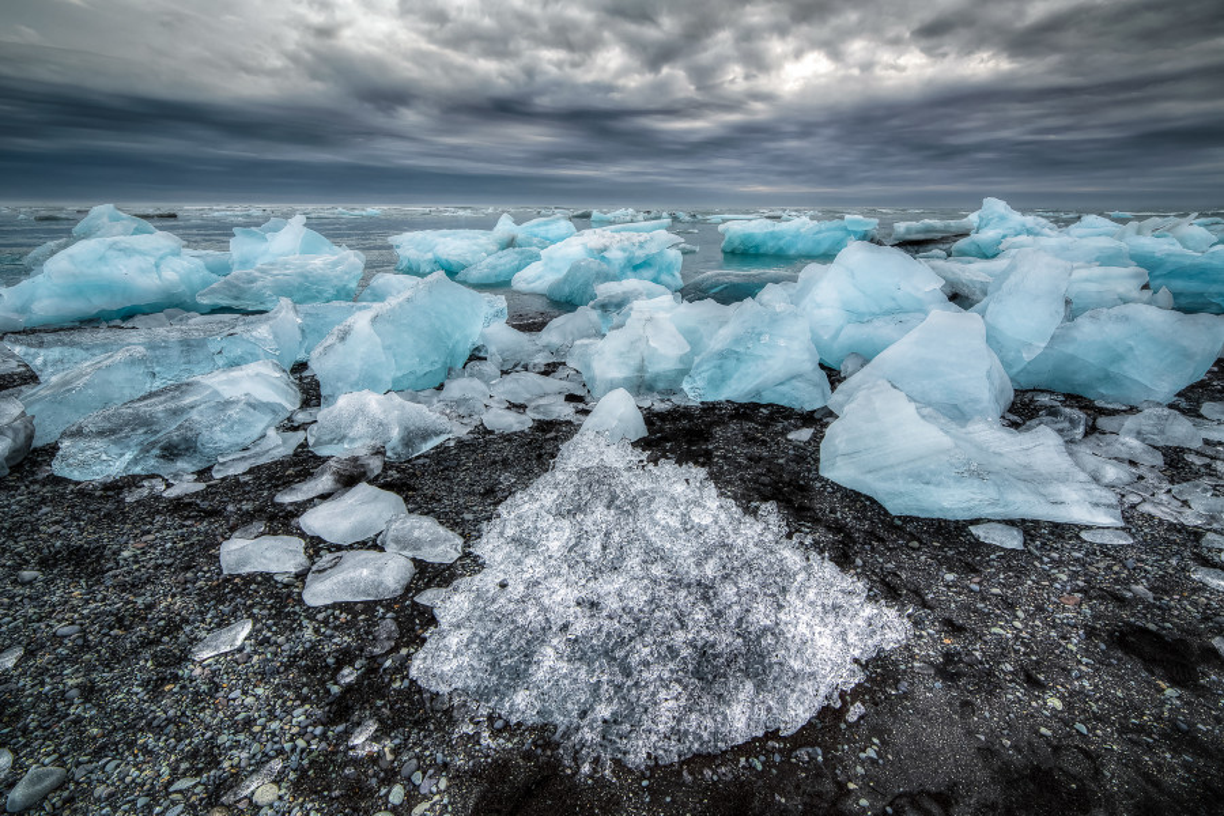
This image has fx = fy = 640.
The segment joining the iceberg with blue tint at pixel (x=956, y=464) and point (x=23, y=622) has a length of 2.82 metres.
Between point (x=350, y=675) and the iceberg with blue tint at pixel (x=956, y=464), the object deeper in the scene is the iceberg with blue tint at pixel (x=956, y=464).
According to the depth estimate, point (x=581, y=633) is 1.73 metres from the camera.
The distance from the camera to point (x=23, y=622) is 1.76 metres.
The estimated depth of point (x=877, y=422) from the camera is 2.40 metres.
